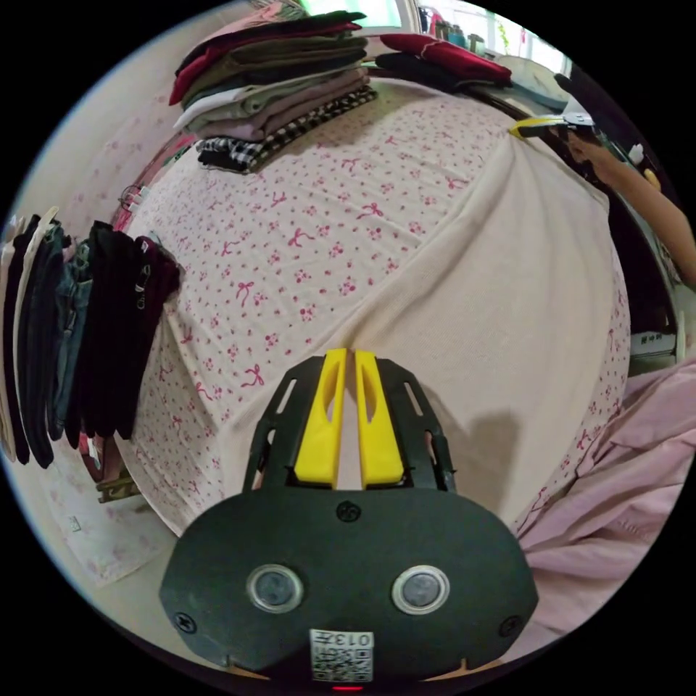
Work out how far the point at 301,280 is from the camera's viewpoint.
Roughly 22.1 cm from the viewpoint.

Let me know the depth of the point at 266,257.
Approximately 23.3 cm.

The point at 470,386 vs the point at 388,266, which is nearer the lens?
The point at 470,386, it seems.

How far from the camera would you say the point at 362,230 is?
It's roughly 21.3 cm from the lens.

